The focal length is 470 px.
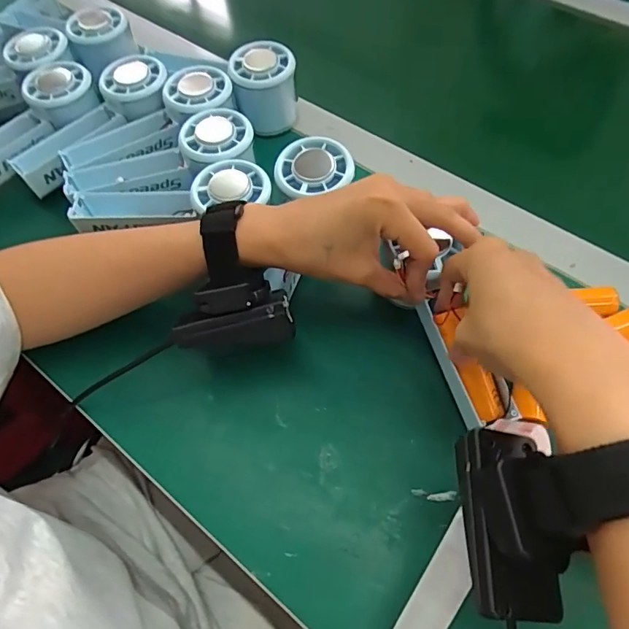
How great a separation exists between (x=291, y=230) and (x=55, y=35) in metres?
0.35

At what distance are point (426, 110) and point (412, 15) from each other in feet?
1.01

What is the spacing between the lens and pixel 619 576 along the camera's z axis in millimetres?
145

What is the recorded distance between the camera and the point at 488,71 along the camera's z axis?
97.2 cm

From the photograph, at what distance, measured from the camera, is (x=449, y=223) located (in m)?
0.29

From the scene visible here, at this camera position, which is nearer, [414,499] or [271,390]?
[414,499]

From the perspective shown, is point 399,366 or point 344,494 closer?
point 344,494

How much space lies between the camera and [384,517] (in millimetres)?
287

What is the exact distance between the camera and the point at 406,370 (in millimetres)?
326

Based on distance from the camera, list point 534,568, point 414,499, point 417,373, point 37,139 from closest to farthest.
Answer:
point 534,568, point 414,499, point 417,373, point 37,139

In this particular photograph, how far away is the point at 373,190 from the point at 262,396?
155 millimetres

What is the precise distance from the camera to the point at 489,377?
0.949 ft

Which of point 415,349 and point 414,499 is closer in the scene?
point 414,499

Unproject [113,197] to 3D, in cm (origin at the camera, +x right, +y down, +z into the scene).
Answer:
(-15.7, -9.1, 37.0)

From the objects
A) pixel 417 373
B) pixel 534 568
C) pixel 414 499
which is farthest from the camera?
pixel 417 373

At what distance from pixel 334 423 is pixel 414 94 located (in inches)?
39.62

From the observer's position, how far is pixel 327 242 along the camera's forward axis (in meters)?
0.27

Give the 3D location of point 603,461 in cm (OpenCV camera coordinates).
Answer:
(9.4, 4.8, 15.5)

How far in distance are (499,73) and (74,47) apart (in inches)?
32.87

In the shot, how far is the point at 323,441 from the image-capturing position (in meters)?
0.31

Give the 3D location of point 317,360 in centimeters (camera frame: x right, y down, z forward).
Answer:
(0.2, 3.3, 33.5)

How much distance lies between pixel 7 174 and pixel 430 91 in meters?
0.94

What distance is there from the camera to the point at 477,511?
0.612 ft
